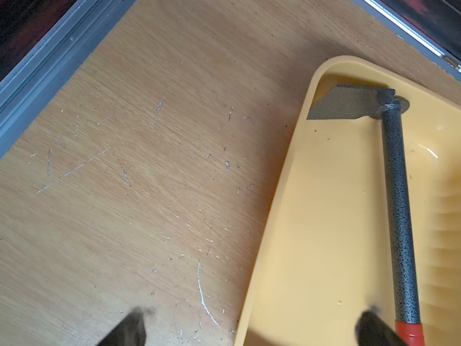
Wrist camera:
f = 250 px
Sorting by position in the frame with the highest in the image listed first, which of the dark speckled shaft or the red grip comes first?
the dark speckled shaft
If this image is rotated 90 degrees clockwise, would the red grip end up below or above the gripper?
below
